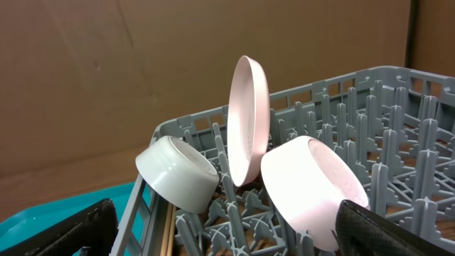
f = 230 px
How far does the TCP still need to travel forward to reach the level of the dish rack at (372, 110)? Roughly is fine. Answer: 0.31 meters in the pointing direction.
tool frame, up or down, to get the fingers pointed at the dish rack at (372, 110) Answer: Move down.
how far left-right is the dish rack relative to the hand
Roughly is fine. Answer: Roughly 0.26 meters to the right.
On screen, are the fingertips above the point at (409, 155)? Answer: No.
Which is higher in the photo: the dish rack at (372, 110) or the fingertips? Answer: The dish rack at (372, 110) is higher in the photo.
